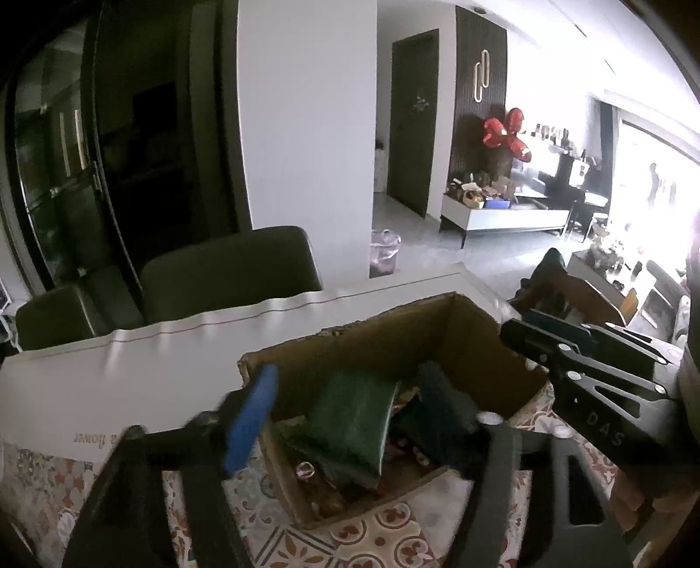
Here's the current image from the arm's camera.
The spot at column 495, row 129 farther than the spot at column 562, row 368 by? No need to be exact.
173 centimetres
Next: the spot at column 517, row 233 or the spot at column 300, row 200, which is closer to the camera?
The spot at column 300, row 200
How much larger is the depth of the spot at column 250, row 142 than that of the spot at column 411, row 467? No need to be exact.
67 centimetres
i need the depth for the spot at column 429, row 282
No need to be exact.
55 centimetres
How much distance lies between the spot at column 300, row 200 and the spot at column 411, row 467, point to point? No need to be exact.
115 centimetres
